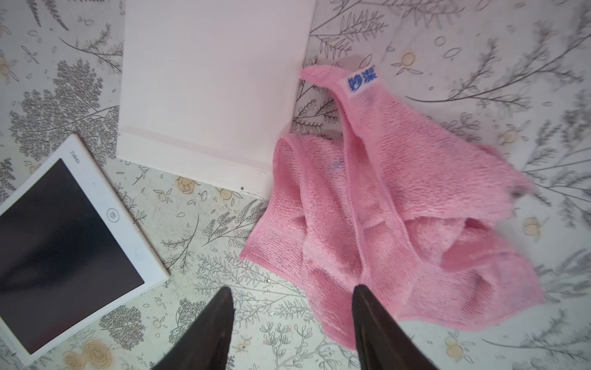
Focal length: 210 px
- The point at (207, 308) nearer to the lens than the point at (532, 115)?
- yes
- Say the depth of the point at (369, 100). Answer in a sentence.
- It's roughly 14.6 centimeters from the lens.
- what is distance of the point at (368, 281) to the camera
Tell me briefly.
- Estimated at 14.8 centimeters.
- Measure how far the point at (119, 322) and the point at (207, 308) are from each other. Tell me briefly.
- ~19.3 centimeters
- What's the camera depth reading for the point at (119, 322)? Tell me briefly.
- 19.6 centimeters.
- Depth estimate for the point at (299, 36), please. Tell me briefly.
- 15.7 centimeters from the camera.
